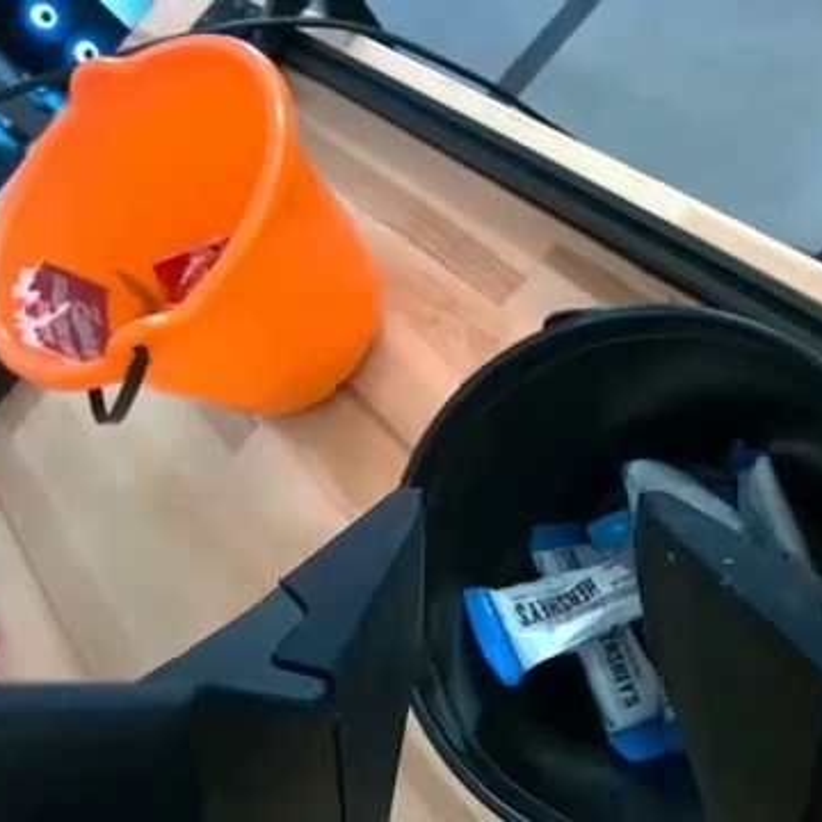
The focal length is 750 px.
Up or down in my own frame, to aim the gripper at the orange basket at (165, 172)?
Up.
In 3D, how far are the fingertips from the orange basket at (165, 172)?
355 mm.
